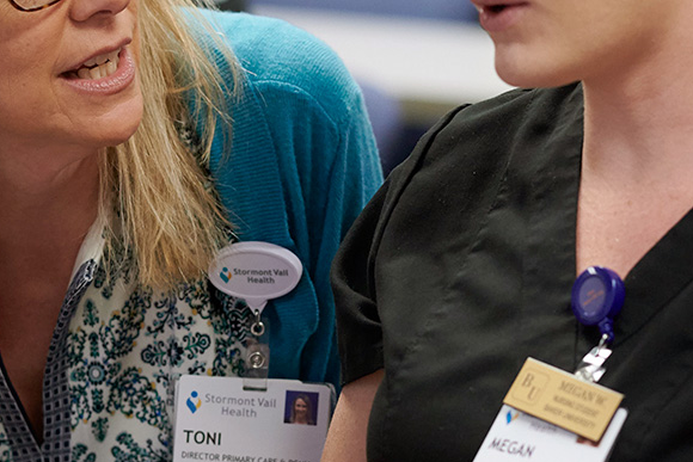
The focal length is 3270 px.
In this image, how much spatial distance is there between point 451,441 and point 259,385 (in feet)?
2.36

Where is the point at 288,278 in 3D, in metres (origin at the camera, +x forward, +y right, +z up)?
(3.19, -0.06, -0.05)

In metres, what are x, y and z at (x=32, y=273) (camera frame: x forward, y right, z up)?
(3.28, -0.31, -0.04)

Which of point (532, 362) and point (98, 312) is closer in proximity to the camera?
point (532, 362)

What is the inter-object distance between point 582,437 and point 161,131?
1.02 metres

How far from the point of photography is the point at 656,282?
2.36m

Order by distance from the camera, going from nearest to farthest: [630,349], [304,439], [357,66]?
[630,349] < [304,439] < [357,66]

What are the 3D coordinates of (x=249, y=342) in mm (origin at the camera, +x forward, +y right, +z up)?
(3230, -96, -110)

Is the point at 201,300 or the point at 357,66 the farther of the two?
the point at 357,66

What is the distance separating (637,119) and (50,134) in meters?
0.73

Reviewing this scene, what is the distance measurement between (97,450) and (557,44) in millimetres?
1019

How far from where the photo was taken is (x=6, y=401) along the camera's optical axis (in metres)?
3.16

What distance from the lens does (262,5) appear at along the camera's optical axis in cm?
779

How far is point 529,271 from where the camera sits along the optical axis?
2.54 metres

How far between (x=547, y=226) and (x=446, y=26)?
475 cm

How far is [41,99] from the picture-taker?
2.99 meters

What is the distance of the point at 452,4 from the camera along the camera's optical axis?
24.4ft

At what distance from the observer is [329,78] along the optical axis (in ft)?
10.8

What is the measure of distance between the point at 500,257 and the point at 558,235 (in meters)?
0.07

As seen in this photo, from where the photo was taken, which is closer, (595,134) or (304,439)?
(595,134)

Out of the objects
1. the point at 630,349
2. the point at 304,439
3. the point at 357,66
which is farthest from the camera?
the point at 357,66

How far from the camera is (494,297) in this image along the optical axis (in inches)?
101

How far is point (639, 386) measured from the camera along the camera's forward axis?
230 centimetres
